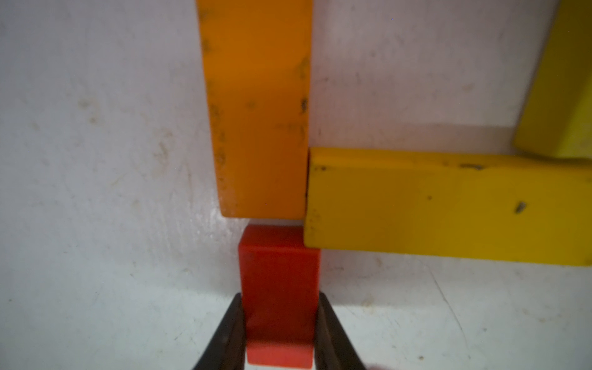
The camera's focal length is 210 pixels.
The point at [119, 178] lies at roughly 3.1 inches from the camera.
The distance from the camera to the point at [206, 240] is 3.5 inches.
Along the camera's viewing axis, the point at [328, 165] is 2.4 inches out.
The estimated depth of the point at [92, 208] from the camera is 3.3 inches.
